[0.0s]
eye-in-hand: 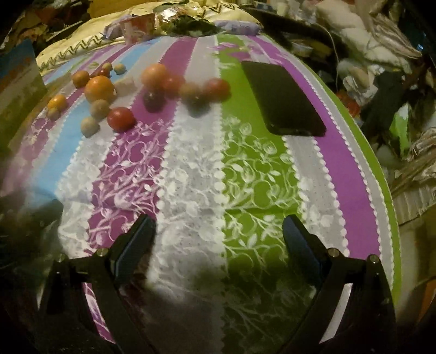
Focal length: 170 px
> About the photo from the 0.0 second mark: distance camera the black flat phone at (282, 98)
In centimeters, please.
17.6
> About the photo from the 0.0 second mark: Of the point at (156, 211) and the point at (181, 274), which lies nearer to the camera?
point at (181, 274)
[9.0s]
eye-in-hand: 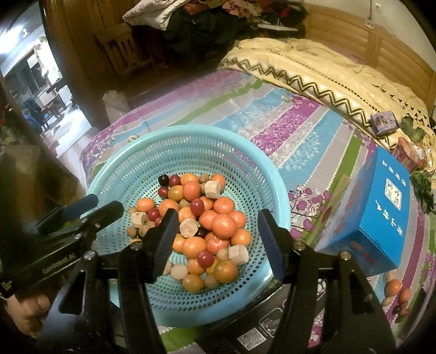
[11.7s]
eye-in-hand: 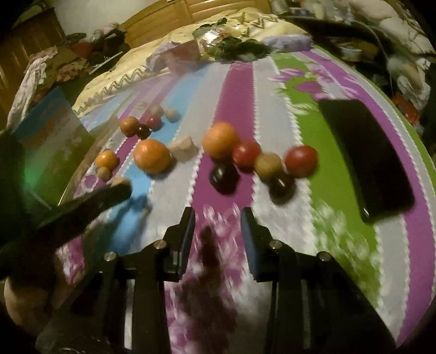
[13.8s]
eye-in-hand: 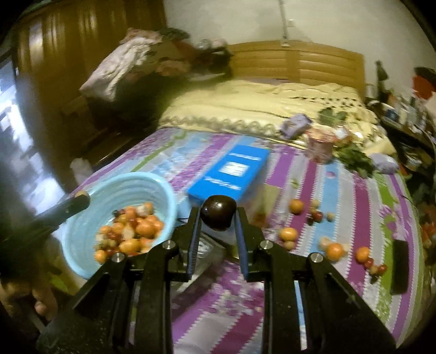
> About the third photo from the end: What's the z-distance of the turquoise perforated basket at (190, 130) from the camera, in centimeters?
32.4
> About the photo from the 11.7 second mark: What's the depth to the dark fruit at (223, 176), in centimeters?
14.6
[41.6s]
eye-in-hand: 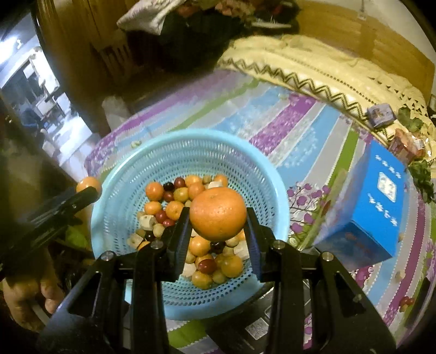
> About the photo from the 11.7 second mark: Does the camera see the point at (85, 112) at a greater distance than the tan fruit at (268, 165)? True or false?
true
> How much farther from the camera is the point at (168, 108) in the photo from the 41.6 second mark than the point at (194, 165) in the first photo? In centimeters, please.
47.9
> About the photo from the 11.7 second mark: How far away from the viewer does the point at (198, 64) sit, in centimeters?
43.0
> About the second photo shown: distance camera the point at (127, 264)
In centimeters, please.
6.0
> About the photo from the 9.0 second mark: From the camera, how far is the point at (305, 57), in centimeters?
67.0
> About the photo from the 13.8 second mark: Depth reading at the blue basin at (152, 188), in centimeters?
45.7
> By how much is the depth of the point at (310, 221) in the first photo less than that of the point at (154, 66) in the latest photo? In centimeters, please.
96.2
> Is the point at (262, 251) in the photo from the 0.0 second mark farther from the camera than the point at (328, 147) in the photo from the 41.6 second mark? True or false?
false
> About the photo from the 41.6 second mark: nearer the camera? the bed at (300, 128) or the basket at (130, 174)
basket
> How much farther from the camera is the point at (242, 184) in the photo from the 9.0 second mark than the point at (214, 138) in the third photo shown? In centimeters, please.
15.8
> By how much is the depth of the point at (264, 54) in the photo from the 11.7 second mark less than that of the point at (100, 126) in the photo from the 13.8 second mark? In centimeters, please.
89.5
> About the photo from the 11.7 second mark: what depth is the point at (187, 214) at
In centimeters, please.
10.6
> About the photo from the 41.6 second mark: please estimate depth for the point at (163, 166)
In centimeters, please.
37.4
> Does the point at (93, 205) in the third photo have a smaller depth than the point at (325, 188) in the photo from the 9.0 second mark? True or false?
true
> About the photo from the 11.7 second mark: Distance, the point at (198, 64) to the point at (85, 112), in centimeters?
72.0
